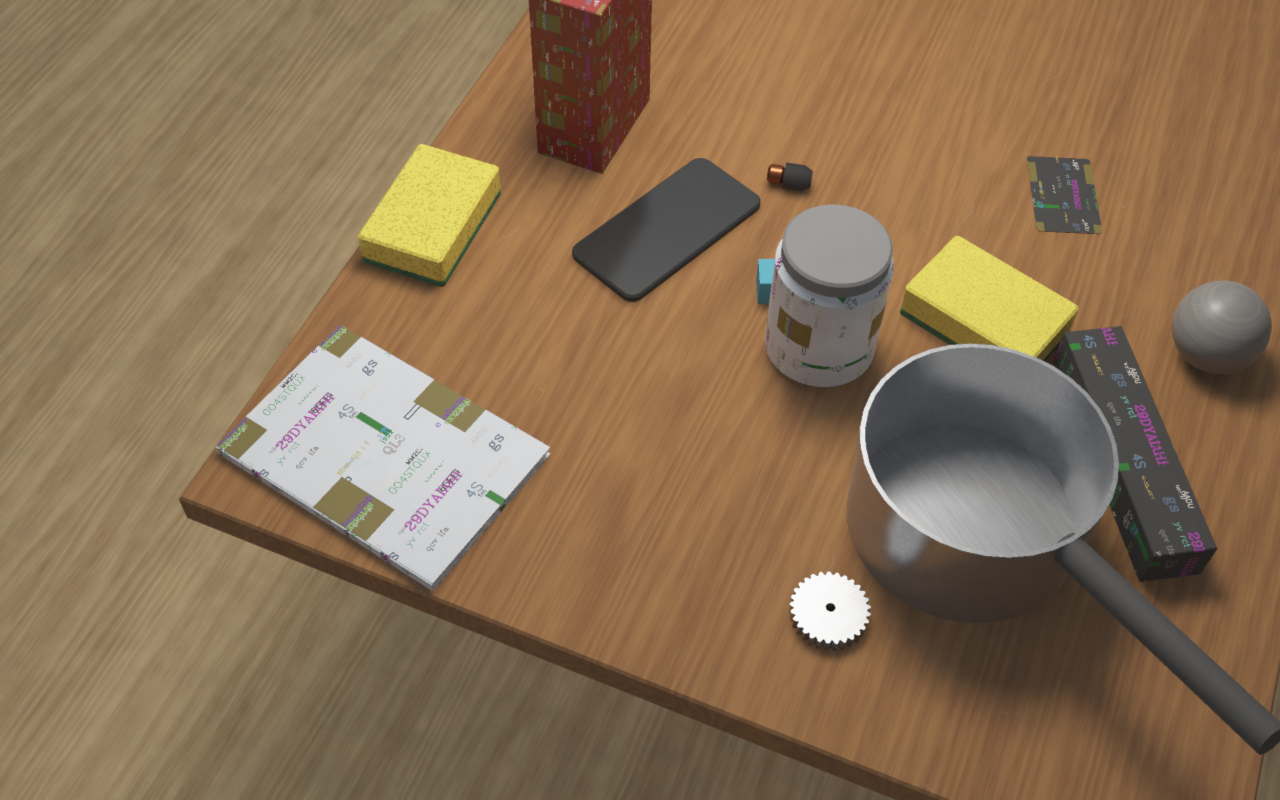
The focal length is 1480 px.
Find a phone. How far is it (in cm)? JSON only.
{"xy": [665, 229], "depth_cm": 120.7}
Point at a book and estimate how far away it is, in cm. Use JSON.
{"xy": [385, 455], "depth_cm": 107.4}
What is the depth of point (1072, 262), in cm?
120.3
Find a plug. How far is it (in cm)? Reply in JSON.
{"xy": [790, 176], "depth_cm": 122.9}
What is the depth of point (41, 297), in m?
2.08
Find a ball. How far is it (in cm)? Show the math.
Location: (1221, 327)
Edges: (1222, 281), (1222, 373)
Apparent size = 373 - 281 = 92 px
Actual size ≈ 6.8 cm
Depth = focal length * actual size / apparent size = 1480 * 6.8 / 92 = 109.4 cm
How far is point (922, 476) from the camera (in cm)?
107.6
